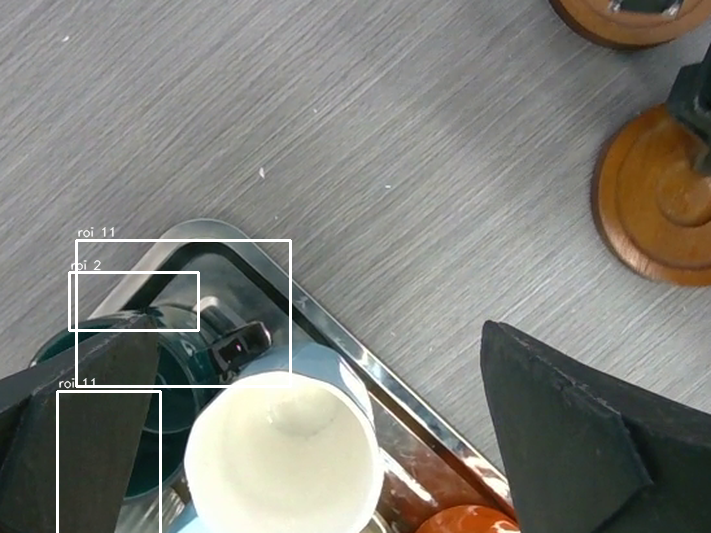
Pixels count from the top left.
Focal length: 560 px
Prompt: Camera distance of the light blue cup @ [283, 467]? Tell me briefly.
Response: Depth: 9.9 in.

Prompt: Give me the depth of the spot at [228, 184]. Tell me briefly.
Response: That's 13.2 in.

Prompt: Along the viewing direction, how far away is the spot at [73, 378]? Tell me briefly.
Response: The camera is 3.9 in from the spot at [73, 378].

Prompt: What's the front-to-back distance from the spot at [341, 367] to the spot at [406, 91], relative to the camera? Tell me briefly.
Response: My estimate is 1.9 in.

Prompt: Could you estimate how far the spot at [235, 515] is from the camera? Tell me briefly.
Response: Roughly 9.3 in.

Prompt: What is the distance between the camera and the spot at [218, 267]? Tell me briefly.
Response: Depth: 13.2 in.

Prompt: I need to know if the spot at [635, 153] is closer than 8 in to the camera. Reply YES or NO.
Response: NO

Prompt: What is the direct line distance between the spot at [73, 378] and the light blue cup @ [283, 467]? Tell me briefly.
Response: Just about 6.6 in.

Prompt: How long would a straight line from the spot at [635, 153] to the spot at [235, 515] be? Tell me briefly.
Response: Best guess: 11.3 in.

